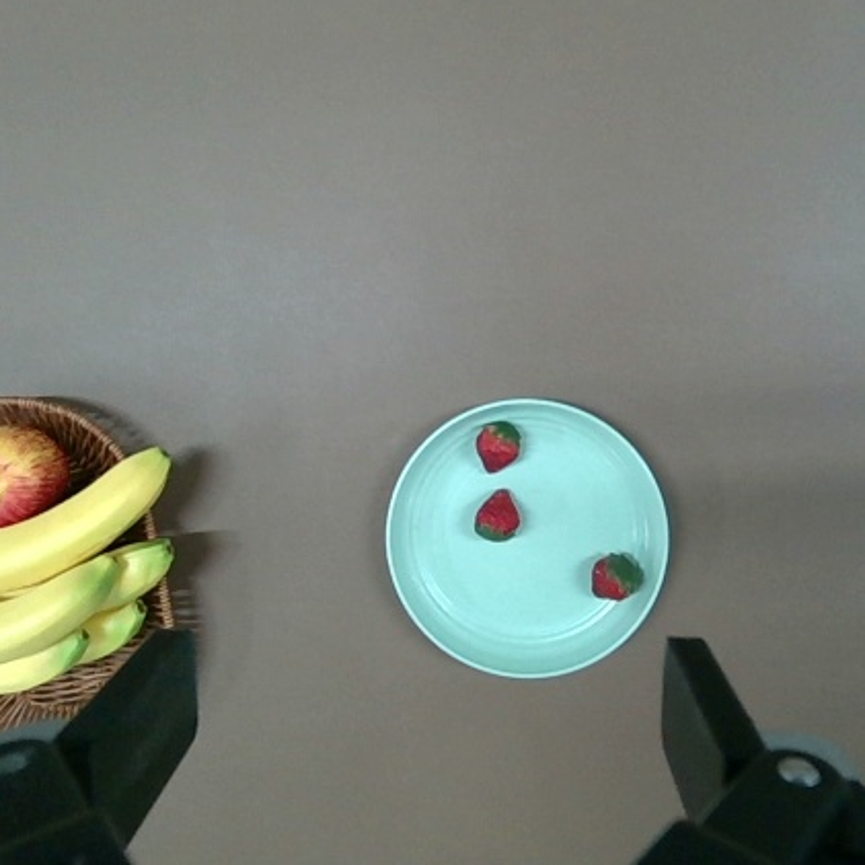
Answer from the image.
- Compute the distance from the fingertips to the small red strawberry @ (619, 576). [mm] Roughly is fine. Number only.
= 410
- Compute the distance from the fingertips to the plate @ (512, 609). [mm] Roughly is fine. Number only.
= 432
